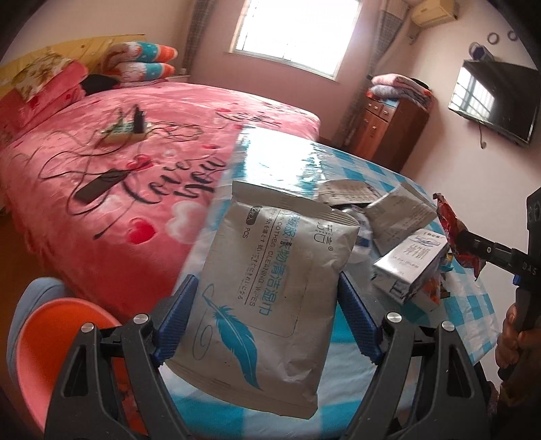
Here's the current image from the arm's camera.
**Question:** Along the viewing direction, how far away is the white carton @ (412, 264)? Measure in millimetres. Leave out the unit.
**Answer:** 183

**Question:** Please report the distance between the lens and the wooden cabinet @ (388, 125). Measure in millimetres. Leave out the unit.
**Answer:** 1290

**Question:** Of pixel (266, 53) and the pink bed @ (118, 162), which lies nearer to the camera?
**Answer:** pink bed @ (118, 162)

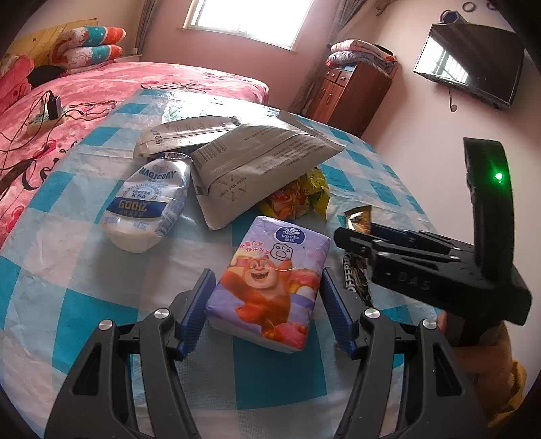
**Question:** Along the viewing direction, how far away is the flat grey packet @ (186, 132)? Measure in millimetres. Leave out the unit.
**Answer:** 198

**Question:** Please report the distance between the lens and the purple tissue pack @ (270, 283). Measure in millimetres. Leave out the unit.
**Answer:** 104

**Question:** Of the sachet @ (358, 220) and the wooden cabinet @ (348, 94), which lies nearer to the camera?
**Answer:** sachet

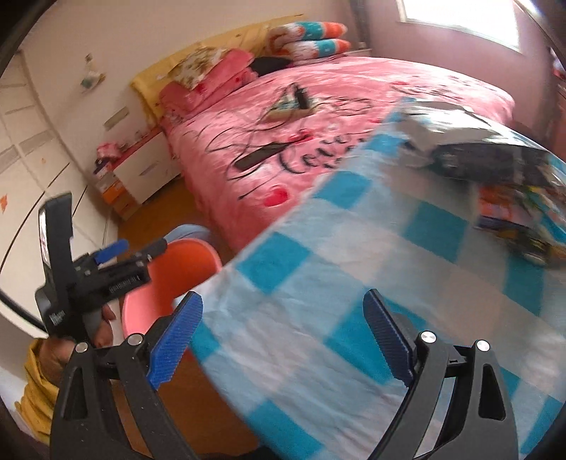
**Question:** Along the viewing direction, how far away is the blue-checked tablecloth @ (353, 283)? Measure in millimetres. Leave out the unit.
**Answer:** 162

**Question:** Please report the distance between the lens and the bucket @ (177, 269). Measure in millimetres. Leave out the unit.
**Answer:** 386

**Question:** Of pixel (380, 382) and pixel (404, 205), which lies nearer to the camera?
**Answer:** pixel (380, 382)

